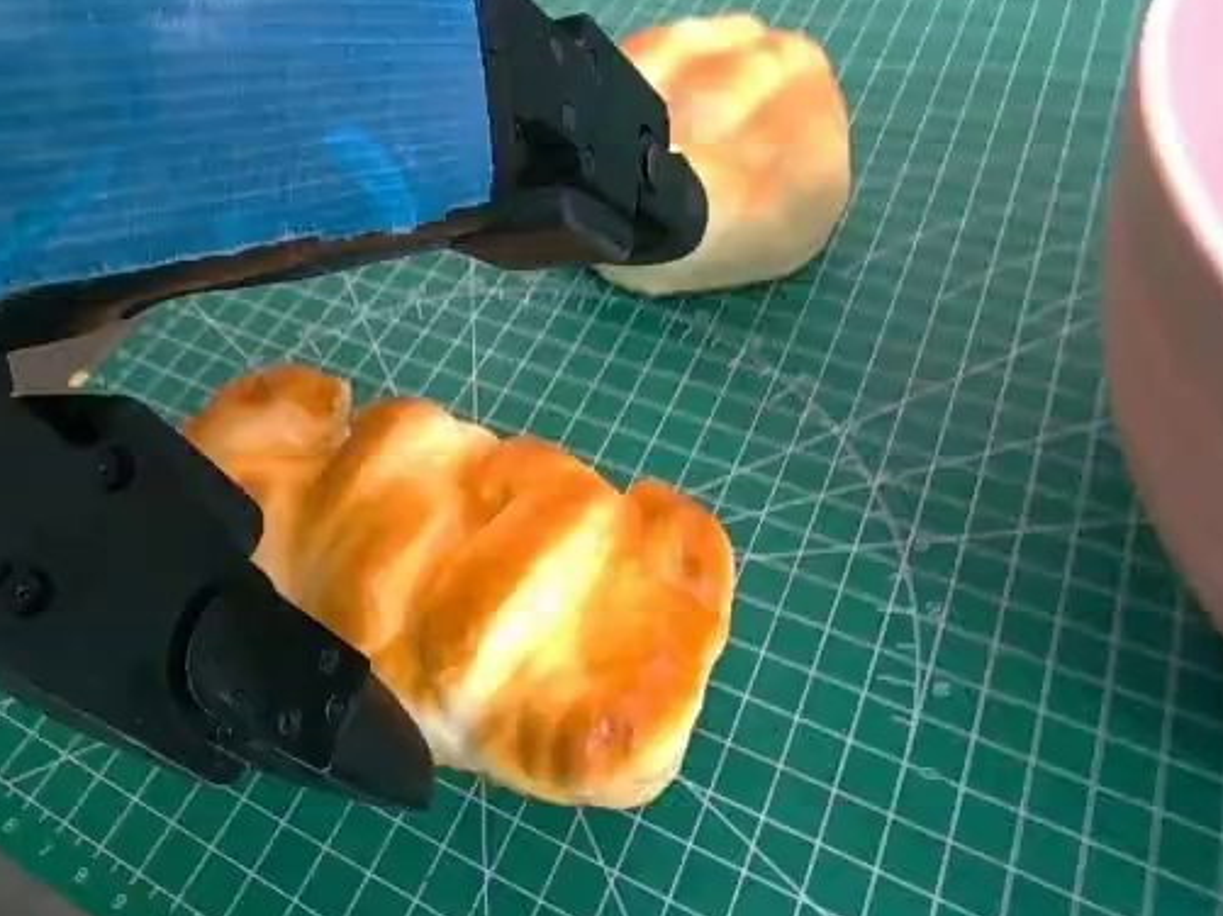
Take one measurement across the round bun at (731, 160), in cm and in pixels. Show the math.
Physical size: about 7.3 cm
Edges: (716, 289), (749, 13)
Size in the image = sqrt((749 - 716)^2 + (289 - 13)^2) = 278 px
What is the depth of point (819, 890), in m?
0.16
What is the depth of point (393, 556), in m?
0.15
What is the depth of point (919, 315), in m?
0.23
